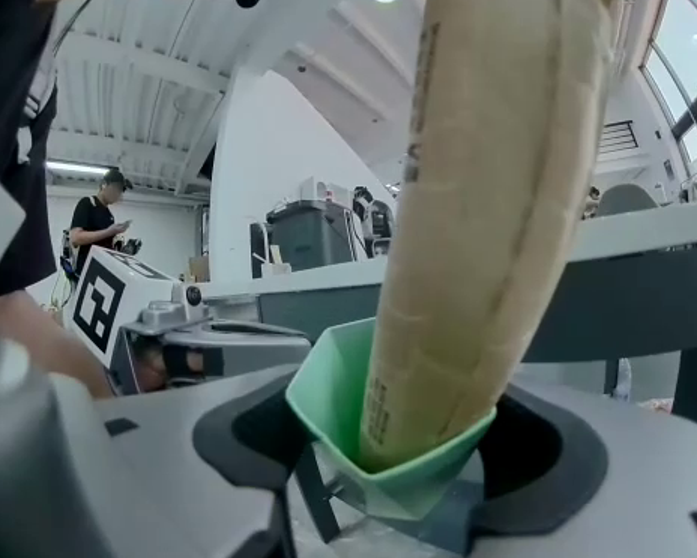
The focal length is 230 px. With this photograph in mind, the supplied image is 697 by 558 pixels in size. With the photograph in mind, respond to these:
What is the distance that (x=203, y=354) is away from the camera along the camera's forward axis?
14.2cm

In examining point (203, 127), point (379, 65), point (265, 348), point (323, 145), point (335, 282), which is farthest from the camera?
point (379, 65)

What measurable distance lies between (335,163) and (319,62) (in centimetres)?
364.5

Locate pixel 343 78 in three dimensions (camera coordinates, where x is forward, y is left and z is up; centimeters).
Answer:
(482.2, 39.8, 529.7)

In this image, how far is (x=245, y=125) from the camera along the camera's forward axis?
1.51 m

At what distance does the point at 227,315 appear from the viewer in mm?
853

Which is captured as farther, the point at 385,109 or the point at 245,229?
the point at 385,109

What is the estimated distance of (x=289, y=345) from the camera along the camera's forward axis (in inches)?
6.37

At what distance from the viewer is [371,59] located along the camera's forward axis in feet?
14.15

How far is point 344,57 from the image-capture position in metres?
4.27

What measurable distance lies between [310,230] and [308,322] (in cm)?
121.9

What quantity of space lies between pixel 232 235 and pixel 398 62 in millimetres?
6376

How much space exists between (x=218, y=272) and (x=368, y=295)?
1423 millimetres

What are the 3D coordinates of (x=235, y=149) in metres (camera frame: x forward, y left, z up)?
(1.470, 0.863, 0.908)

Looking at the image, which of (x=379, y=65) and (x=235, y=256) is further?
(x=379, y=65)

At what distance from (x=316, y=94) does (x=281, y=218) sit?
18.953 ft

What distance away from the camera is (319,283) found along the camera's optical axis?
323 mm

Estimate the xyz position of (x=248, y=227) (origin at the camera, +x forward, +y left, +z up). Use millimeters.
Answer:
(1564, 714, 348)

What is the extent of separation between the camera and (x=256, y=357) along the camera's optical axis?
0.503 ft

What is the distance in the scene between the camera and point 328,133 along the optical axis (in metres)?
3.29

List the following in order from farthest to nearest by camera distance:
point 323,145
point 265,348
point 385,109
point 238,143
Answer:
point 385,109 → point 323,145 → point 238,143 → point 265,348

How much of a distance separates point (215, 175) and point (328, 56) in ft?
17.95
